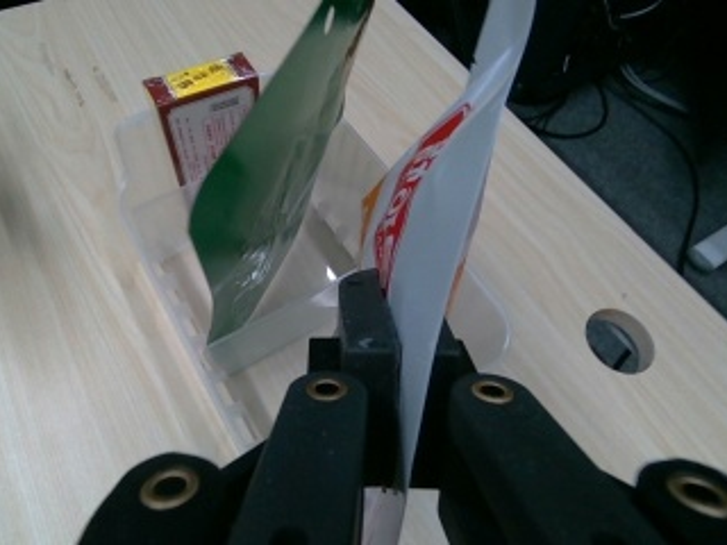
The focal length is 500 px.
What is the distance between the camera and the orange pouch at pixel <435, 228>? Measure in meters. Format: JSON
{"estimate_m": 0.079}

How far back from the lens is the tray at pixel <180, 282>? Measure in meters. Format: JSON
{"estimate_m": 0.338}

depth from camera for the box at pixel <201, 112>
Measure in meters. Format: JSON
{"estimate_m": 0.267}

